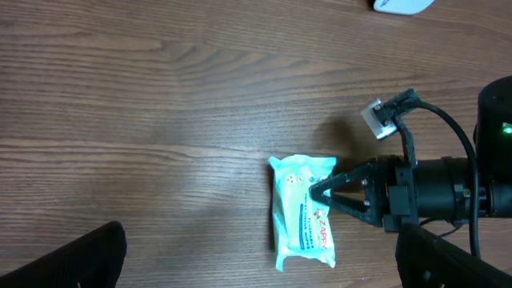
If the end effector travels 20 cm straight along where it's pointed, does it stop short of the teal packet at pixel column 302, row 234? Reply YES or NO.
NO

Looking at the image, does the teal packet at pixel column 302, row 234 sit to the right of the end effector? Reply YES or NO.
YES

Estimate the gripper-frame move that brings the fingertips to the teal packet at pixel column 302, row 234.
right 5.0 cm; down 14.1 cm; forward 14.1 cm

